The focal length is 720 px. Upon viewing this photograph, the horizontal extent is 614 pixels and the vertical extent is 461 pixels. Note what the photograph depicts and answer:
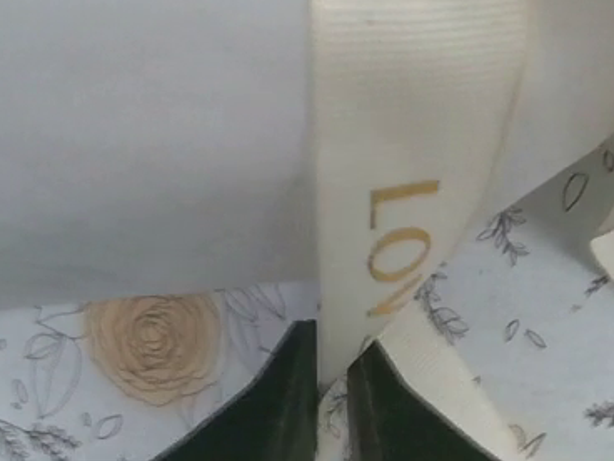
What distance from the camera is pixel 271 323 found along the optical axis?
17.8 cm

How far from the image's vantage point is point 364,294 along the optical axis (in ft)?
0.36

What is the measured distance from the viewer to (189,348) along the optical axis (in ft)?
0.61

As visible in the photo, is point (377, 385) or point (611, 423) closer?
point (377, 385)

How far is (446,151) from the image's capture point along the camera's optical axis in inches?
3.68

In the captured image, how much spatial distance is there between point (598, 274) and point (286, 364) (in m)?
0.08

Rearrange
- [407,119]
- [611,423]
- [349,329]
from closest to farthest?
[407,119]
[349,329]
[611,423]

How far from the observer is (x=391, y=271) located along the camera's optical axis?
0.11 metres

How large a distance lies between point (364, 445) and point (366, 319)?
2.9 cm

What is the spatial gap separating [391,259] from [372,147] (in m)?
0.02

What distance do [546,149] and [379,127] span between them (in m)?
0.03

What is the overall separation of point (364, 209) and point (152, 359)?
110mm

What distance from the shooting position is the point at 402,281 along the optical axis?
4.27 inches

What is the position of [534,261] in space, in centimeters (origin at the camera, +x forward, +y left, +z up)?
(15.6, -5.1, -0.7)

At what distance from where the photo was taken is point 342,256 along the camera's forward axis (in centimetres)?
10.3

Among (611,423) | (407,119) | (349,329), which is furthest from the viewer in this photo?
(611,423)

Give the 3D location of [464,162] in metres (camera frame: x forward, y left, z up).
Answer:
(0.095, -0.021, 0.009)

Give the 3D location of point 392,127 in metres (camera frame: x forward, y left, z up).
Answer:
(0.090, -0.011, 0.013)

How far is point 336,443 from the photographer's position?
0.576 feet

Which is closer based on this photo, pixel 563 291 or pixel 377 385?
pixel 377 385

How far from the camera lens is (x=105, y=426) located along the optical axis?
19.5 cm

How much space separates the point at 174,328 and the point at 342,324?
0.08 meters
